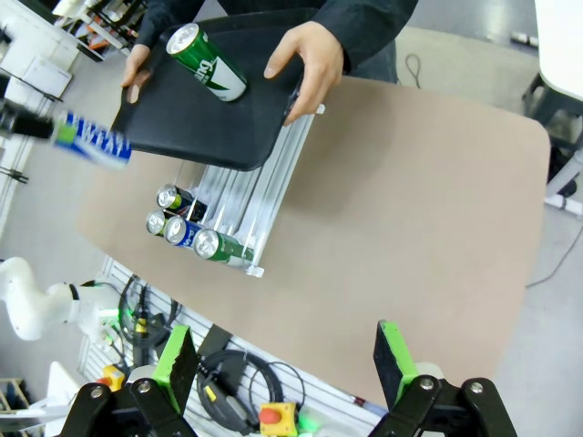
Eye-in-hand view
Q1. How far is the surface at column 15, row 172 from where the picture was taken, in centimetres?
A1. ~297.8 centimetres.

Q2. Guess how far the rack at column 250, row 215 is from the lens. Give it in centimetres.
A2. ~67.1 centimetres.

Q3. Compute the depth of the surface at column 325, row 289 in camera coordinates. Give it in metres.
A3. ~0.589 metres.

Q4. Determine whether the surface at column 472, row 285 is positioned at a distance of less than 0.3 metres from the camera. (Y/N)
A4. N.

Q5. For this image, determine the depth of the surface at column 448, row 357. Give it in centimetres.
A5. ~48.4 centimetres.

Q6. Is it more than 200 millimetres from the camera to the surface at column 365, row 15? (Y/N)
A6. Y.

